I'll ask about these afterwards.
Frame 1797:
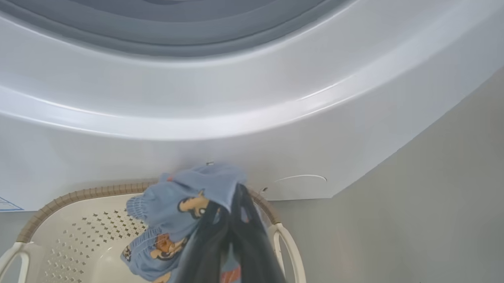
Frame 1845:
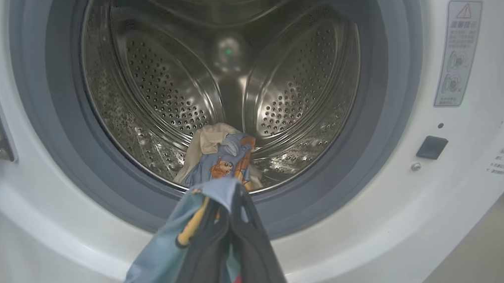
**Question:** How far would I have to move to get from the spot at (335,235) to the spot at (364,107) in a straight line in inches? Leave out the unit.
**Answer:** 5.9

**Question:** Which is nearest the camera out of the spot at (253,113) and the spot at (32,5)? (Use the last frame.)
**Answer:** spot at (32,5)

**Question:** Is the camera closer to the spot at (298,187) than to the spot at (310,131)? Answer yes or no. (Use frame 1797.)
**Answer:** No

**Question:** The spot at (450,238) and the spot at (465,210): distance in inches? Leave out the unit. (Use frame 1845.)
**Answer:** 1.6

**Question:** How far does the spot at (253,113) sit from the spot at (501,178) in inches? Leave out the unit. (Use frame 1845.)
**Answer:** 16.1

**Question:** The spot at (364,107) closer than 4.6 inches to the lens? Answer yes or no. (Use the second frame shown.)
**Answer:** No

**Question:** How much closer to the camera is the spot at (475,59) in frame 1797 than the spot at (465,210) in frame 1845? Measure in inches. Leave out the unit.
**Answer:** 2.0

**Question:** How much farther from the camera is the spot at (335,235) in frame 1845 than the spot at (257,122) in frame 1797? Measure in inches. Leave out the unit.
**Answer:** 1.9

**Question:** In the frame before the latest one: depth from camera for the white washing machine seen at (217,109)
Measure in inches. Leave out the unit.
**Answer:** 9.0

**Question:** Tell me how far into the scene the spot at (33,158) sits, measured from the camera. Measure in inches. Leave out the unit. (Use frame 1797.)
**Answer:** 8.7

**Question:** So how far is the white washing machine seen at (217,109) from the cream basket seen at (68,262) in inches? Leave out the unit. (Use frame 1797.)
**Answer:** 11.2

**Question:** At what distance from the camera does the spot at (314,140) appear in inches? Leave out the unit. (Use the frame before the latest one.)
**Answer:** 10.7

